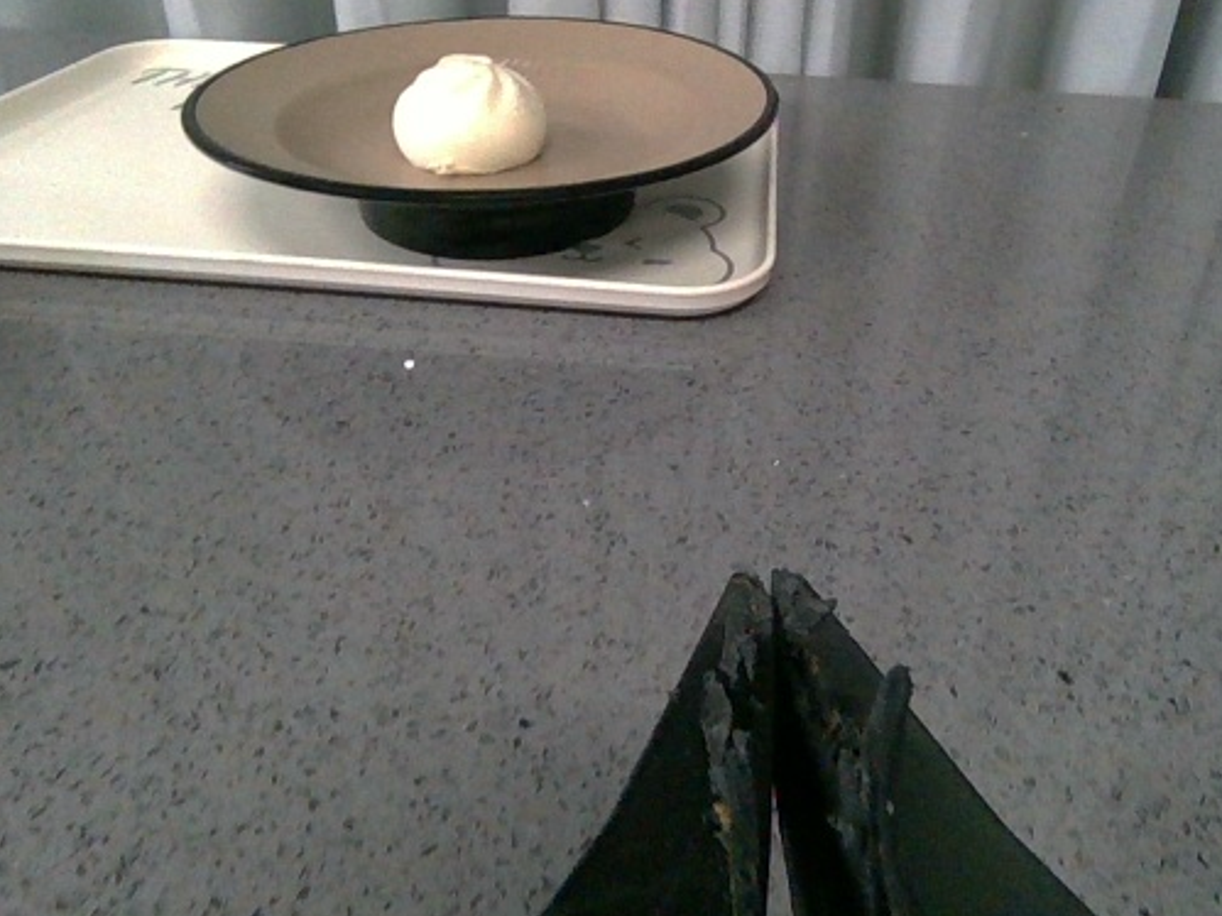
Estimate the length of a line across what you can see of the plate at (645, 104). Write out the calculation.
Actual span: about 19.5 cm
Edge pixels: (192, 137), (757, 137)
Apparent span = 757 - 192 = 565 px
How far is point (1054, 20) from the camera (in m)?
0.592
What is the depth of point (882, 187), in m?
0.456
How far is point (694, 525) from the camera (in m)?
0.246
